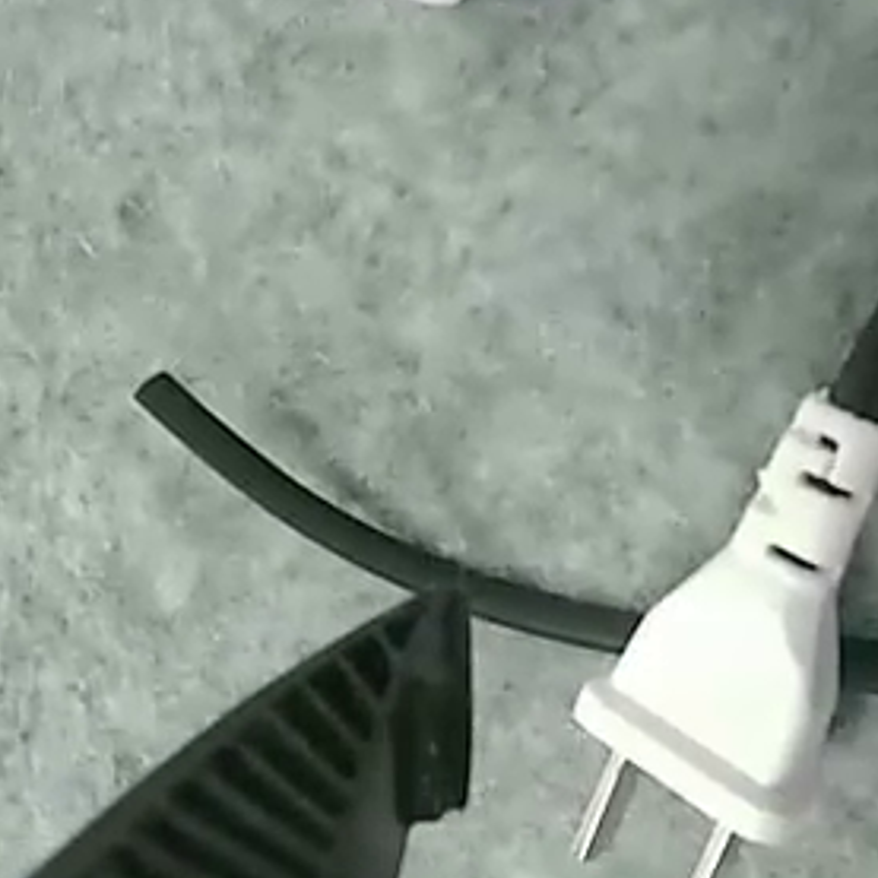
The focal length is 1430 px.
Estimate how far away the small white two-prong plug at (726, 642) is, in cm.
13.4
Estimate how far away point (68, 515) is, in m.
0.194
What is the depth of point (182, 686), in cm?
18.7
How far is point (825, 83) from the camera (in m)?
0.134
